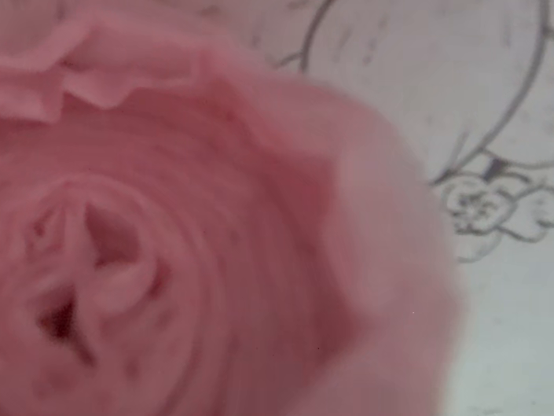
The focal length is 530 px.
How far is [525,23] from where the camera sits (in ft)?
0.241

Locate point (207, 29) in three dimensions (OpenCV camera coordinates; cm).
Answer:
(-0.7, -1.9, 6.0)

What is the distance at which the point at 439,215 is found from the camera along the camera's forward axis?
9.2cm

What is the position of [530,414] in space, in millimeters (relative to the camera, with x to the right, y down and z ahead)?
(47, 37, 143)

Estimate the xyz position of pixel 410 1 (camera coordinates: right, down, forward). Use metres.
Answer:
(0.014, -0.022, 0.066)

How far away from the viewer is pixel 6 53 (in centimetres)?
5.2

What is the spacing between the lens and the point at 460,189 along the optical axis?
0.090 m

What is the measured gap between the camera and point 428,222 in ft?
0.301

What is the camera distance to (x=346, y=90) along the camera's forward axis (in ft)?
0.236

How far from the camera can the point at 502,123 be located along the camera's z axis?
0.274 ft

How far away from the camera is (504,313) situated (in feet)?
0.377

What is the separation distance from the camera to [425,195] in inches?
3.48
